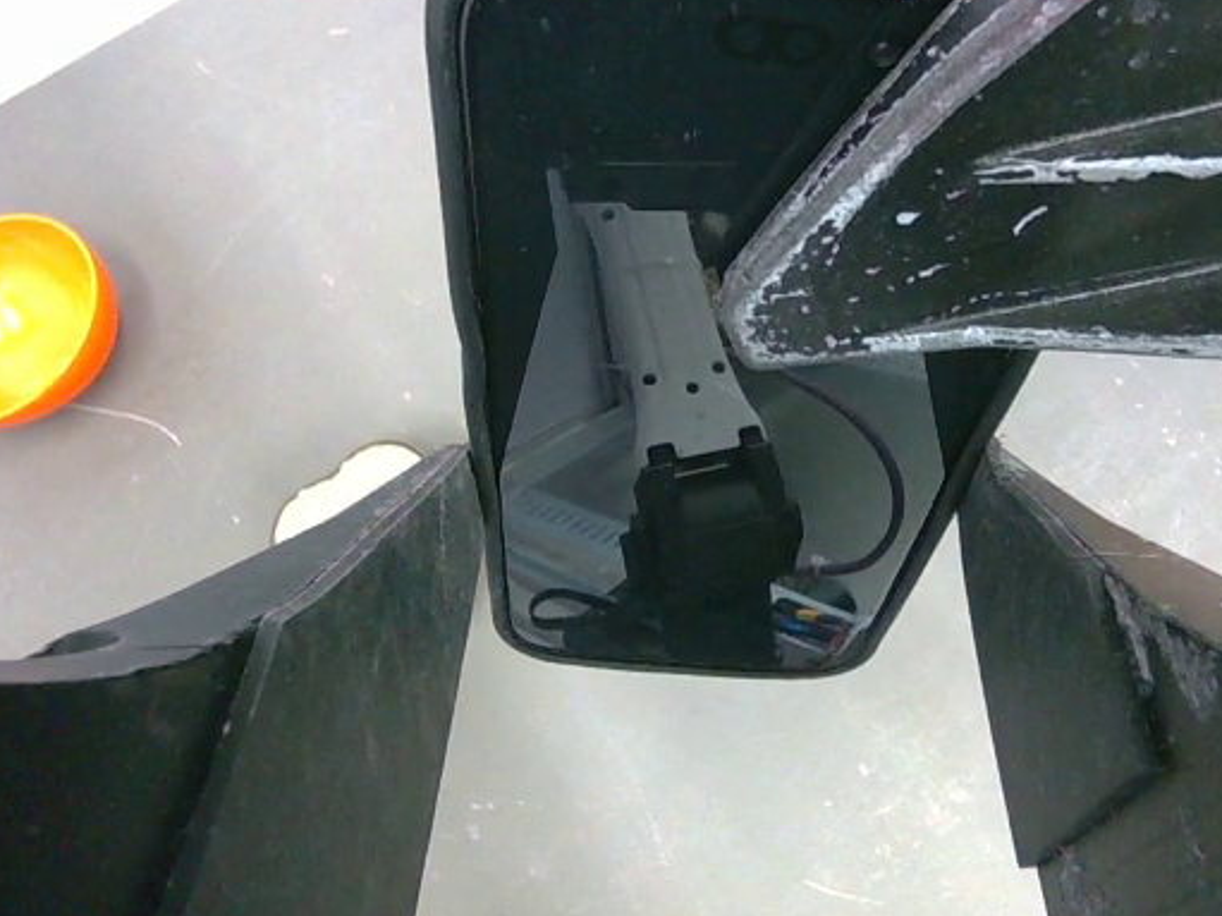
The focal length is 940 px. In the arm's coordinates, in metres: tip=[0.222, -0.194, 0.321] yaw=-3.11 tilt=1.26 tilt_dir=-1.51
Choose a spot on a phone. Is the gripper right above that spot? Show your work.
Phone: pixel (651, 49)
Going straight down, the gripper lands at: (721, 468)
Error right in the image ≈ 0.000 m
Error up in the image ≈ 0.022 m
Image right, in the arm's axes = (cos(yaw), sin(yaw)) = (cos(-3.11), sin(-3.11)) = (-1.000, -0.032)
Image up, in the arm's axes = (-sin(yaw), cos(yaw)) = (0.032, -1.000)
Move = error right * image right + error up * image up = 0.000 * (-1.000, -0.032) + 0.022 * (0.032, -1.000) = (0.001, -0.022) m
Goal = tip + move = (0.222, -0.194) + (0.001, -0.022) = (0.223, -0.216) m
Distance to move = sqrt(0.001^2 + (-0.022)^2) = 0.022 m
Lined up (within 0.02 m)? 0.022 >= 0.02, so no
